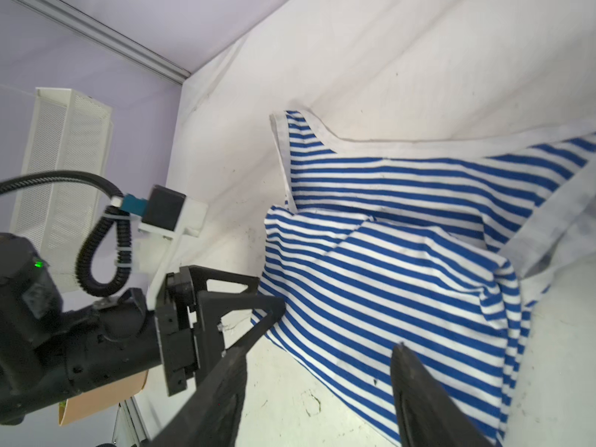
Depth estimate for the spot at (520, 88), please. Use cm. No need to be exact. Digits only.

15

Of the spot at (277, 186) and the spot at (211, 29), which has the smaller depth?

spot at (277, 186)

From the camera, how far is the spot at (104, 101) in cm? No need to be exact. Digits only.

57

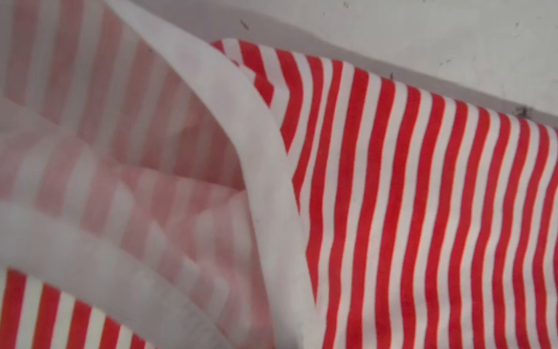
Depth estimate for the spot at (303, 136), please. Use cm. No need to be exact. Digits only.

10

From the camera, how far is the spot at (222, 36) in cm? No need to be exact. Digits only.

10

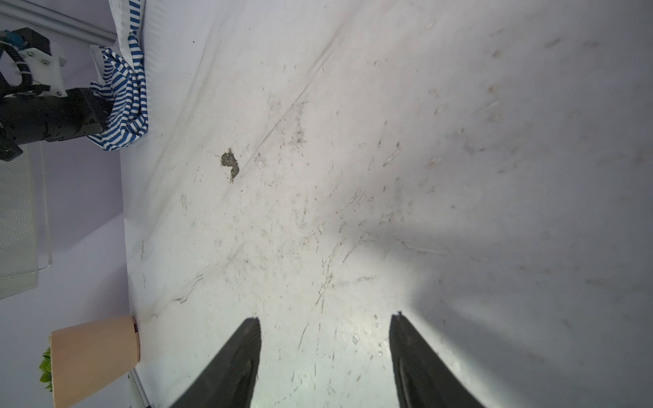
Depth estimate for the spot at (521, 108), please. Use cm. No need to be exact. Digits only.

8

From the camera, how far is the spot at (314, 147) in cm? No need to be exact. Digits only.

14

